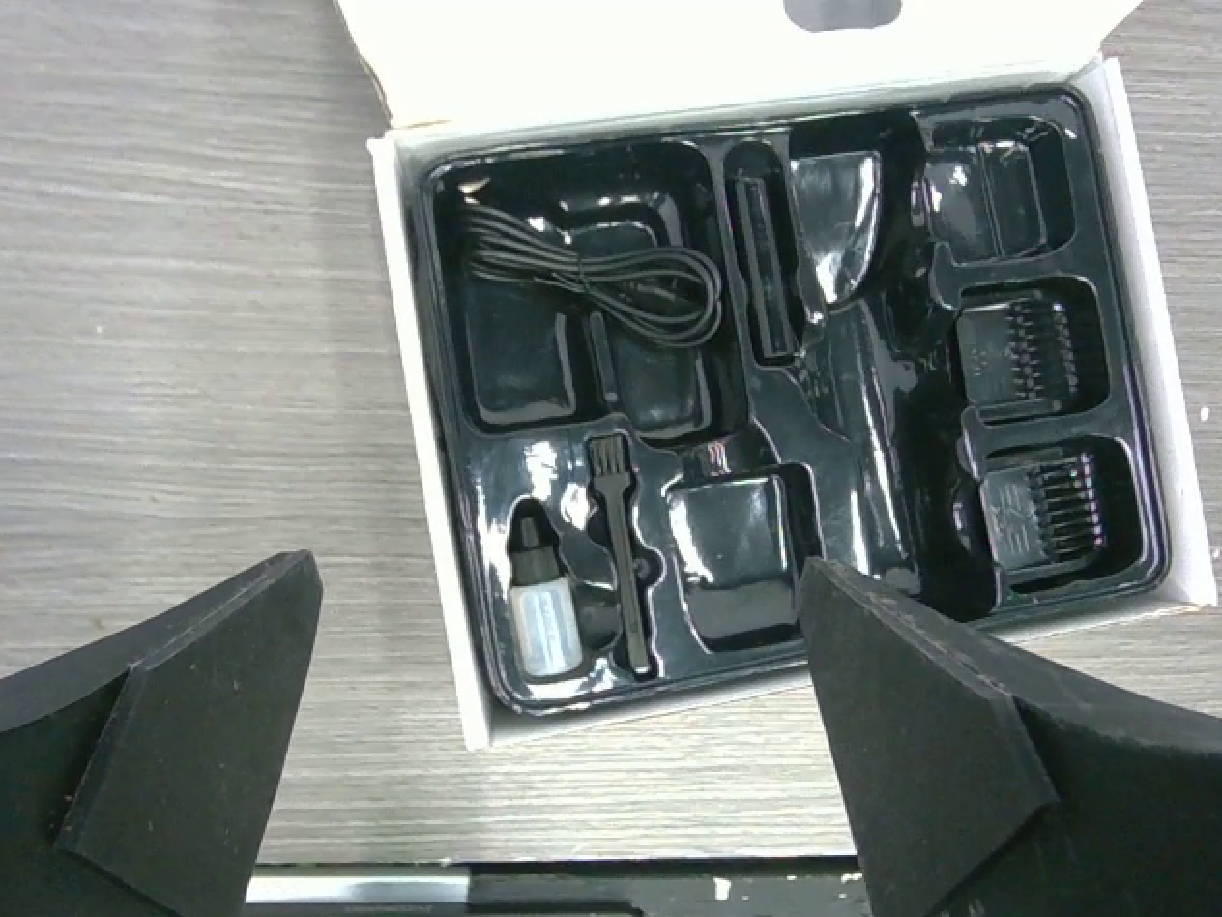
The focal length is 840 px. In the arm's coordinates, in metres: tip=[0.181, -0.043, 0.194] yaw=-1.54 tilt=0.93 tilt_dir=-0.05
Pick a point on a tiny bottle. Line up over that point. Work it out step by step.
Tiny bottle: at (542, 610)
Where the gripper would land: (520, 541)
Offset right in the image ≈ 0.007 m
Offset up in the image ≈ -0.023 m
Image right, in the arm's axes = (cos(yaw), sin(yaw)) = (cos(-1.54), sin(-1.54)) = (0.031, -1.000)
Image up, in the arm's axes = (-sin(yaw), cos(yaw)) = (1.000, 0.031)
Move = offset right * image right + offset up * image up = 0.007 * (0.031, -1.000) + (-0.023) * (1.000, 0.031) = (-0.023, -0.008) m
New position = tip + move = (0.181, -0.043) + (-0.023, -0.008) = (0.158, -0.051) m
Distance to move = sqrt((-0.023)^2 + (-0.008)^2) = 0.024 m
Lined up before moving (within 0.02 m)? 0.024 >= 0.02, so no
